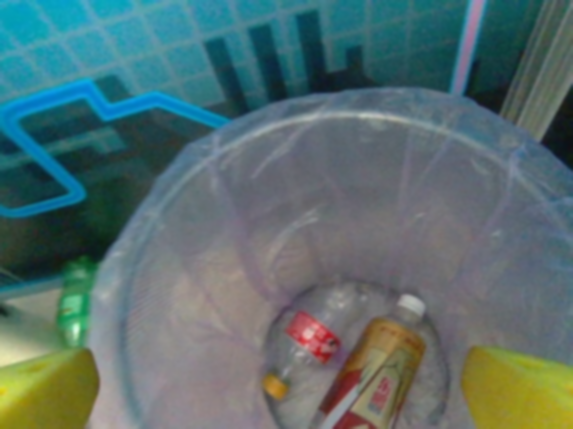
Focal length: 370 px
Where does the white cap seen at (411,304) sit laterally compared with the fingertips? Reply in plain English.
The side offset from the fingertips to the white cap seen at (411,304) works out to 15.3 cm to the right.
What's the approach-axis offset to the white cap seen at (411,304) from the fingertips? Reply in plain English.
Along the gripper's pointing direction, the white cap seen at (411,304) lies ahead of the fingertips by 26.7 cm.
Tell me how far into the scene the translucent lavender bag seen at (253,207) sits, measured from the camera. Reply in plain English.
As far as I can tell, the translucent lavender bag seen at (253,207) is 31.4 cm from the camera.
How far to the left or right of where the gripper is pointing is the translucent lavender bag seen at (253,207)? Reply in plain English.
Centering the tool tip on the translucent lavender bag seen at (253,207) calls for a sideways translation of 1.9 cm to the left.
